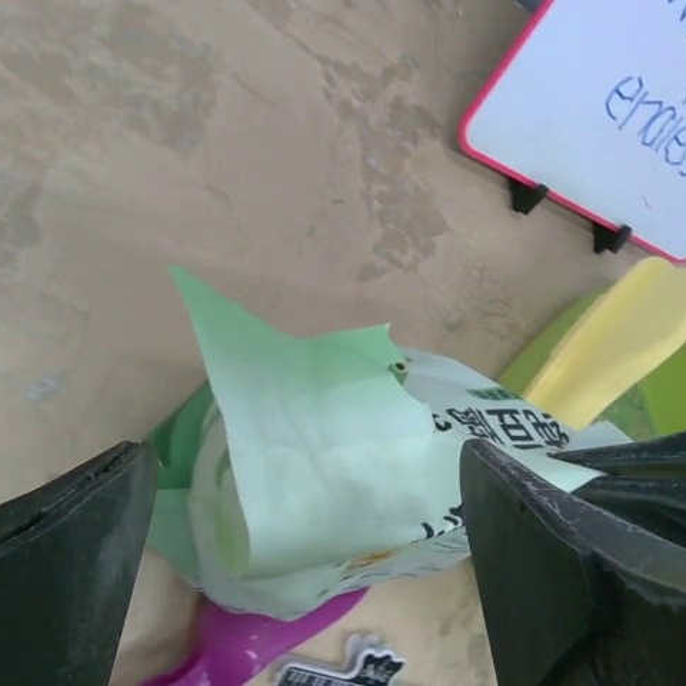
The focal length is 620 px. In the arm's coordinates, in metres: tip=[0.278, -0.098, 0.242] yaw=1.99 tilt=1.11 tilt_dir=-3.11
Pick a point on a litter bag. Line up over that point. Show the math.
Litter bag: pixel (305, 513)
Where the gripper would land: (62, 443)
Gap right in the picture: about 0.027 m
Gap up in the picture: about -0.020 m
Picture right, in the arm's axes = (cos(yaw), sin(yaw)) = (cos(1.99), sin(1.99)) = (-0.407, 0.913)
Picture up, in the arm's axes = (-sin(yaw), cos(yaw)) = (-0.913, -0.407)
Move = gap right * picture right + gap up * picture up = 0.027 * (-0.407, 0.913) + (-0.020) * (-0.913, -0.407) = (0.007, 0.033) m
Target = tip + move = (0.278, -0.098) + (0.007, 0.033) = (0.285, -0.065) m
Length of the move = sqrt(0.007^2 + 0.033^2) = 0.034 m
Lined up before the move (within 0.02 m)? 0.034 >= 0.02, so no
